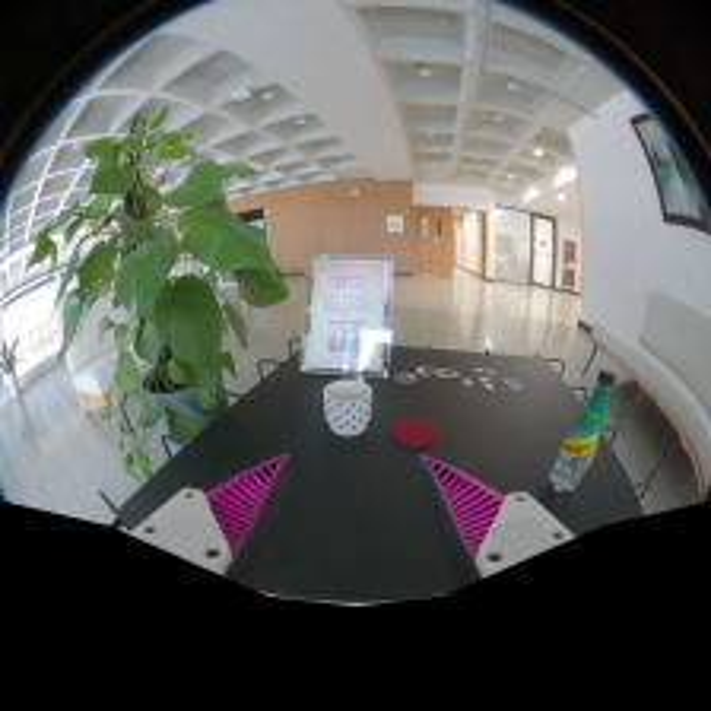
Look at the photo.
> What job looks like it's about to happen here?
Possibly placing a cup on a coaster
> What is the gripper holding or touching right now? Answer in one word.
Nothing
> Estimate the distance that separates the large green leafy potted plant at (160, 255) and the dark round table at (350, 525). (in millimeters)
571 mm
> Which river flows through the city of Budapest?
The Danube flows through Budapest.
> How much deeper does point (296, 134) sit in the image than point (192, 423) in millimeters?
3016 mm
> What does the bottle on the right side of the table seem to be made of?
Clear plastic
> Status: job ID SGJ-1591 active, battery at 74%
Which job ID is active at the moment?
SGJ-1591
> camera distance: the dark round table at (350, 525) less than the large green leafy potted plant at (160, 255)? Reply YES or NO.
YES
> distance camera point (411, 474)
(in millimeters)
413 mm
